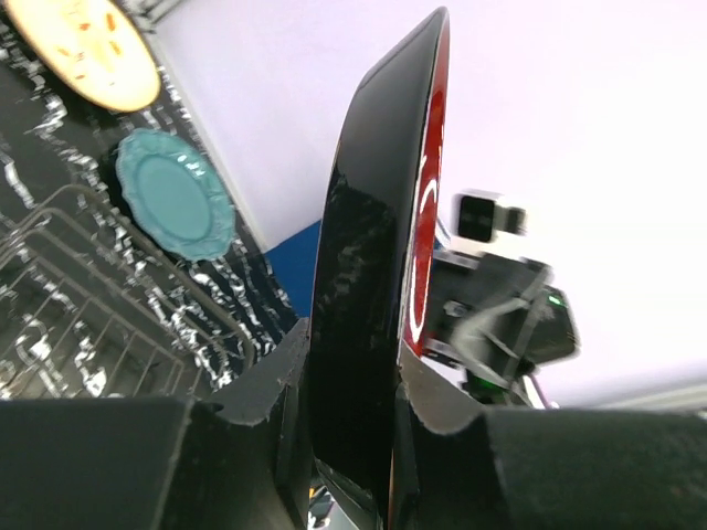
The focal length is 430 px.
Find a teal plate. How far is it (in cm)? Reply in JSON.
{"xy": [175, 193], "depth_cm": 62.7}
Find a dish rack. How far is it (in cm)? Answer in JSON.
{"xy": [104, 319], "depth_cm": 46.7}
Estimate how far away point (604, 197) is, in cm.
70.9
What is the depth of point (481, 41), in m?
0.68
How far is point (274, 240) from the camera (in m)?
0.84
